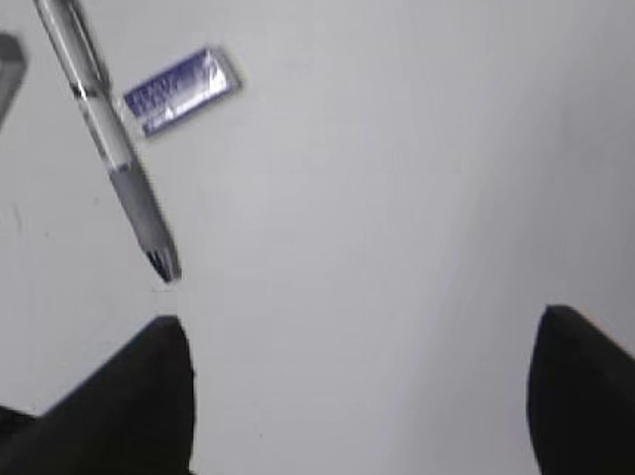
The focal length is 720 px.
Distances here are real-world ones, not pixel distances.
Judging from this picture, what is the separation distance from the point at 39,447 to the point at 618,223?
0.244 m

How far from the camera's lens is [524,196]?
27.9 centimetres

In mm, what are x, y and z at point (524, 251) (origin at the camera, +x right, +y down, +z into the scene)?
(83, 6, 284)

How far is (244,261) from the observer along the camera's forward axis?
30.8 cm

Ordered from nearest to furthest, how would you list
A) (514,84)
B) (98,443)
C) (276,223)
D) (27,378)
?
(98,443) → (514,84) → (276,223) → (27,378)

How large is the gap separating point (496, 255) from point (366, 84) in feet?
0.281

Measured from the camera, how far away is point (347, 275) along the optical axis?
301 mm

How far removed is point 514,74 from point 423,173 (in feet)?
0.169

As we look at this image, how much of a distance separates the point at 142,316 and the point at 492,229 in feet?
0.509

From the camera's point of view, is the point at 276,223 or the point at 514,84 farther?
the point at 276,223

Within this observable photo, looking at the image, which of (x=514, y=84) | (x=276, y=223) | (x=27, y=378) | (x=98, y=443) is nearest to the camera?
(x=98, y=443)

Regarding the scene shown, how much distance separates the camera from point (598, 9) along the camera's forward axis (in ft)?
0.852

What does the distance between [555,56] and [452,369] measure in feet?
0.434

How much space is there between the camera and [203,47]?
29.1 centimetres

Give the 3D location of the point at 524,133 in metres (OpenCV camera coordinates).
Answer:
(0.080, -0.040, 0.274)

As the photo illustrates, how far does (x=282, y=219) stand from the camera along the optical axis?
0.987 feet

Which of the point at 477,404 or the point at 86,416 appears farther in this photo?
the point at 477,404

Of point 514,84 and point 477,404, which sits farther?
point 477,404

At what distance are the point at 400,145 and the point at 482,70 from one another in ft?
0.139

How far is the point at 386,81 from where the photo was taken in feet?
0.920

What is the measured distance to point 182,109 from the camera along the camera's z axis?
29.1cm

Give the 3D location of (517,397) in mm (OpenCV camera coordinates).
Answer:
(83, 67, 298)

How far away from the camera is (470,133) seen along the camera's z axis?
27.8 centimetres
